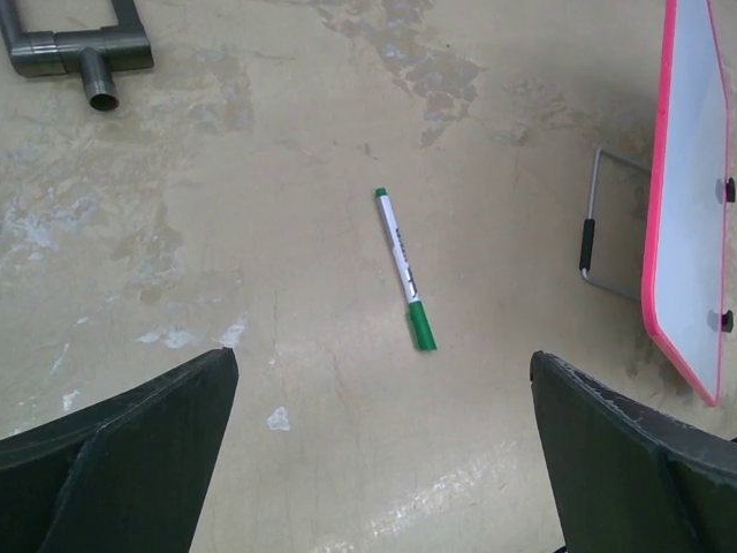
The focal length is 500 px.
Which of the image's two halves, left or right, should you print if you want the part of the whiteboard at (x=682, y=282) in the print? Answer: right
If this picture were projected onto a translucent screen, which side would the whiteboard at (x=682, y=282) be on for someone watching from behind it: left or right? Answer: left
